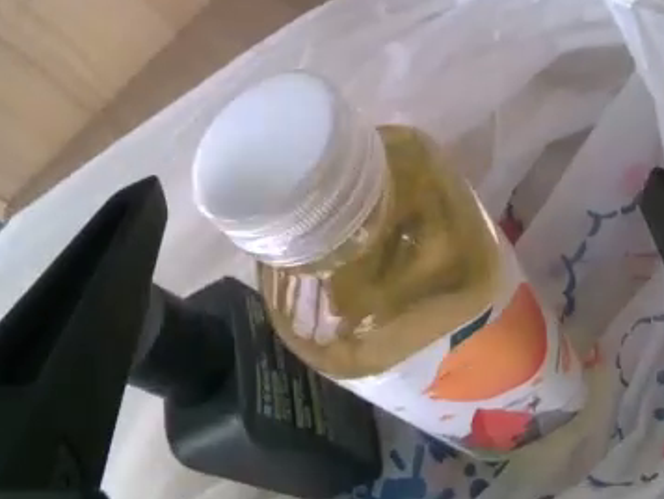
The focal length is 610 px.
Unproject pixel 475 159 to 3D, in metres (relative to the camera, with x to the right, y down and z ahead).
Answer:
(0.070, -0.044, 0.292)

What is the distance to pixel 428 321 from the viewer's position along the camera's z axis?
14.8 cm

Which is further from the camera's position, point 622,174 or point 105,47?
point 105,47

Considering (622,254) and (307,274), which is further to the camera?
(622,254)

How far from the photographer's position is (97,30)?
0.522m

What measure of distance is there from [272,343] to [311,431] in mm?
35

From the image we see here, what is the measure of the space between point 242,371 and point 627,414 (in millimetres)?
138

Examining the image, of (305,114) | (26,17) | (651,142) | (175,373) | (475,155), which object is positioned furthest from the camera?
(26,17)

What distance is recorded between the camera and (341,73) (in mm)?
255

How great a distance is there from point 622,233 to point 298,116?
0.172 meters

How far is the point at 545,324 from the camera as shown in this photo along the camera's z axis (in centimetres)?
18.6

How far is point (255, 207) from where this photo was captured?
0.124 meters

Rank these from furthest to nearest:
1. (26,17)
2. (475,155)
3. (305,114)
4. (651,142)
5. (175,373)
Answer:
(26,17) > (475,155) > (651,142) > (175,373) > (305,114)

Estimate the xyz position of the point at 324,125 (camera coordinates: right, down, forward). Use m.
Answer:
(-0.001, -0.025, 0.123)

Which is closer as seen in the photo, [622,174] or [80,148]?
[622,174]

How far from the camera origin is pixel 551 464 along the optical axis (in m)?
0.224

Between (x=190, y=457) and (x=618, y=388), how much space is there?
6.09 inches

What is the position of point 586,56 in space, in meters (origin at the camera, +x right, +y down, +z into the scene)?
(0.117, -0.089, 0.272)

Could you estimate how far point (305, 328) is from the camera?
0.503 ft

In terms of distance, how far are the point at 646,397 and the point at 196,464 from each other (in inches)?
6.32

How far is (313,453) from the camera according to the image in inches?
8.89

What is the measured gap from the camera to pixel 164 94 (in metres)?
0.517

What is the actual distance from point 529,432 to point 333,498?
0.307ft
